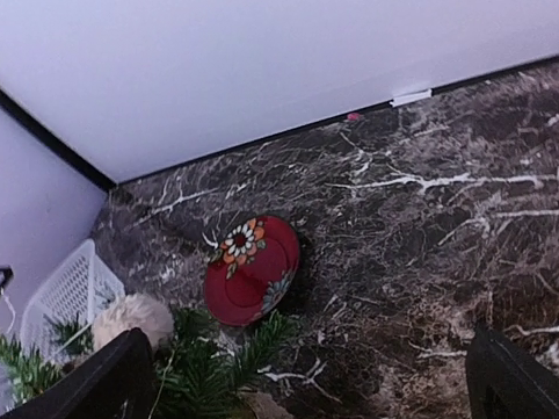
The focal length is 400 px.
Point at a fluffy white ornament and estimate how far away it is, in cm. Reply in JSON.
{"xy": [135, 311], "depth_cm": 22.6}
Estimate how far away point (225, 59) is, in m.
0.593
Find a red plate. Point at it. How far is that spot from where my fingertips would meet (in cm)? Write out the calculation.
Where the fingertips would meet: pixel (309, 358), depth: about 9.4 cm
Red plate: pixel (253, 266), depth: about 50.7 cm
Forward = object depth - fingertip depth = 50.7 - 9.4 = 41.3 cm
Right of the fingertips: about -7.2 cm
Down from the fingertips: about 9.2 cm
Total distance = sqrt(forward^2 + right^2 + down^2) = sqrt(41.3^2 + (-7.2)^2 + 9.2^2) = 42.9 cm
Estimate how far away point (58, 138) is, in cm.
88.6
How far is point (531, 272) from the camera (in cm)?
31.6
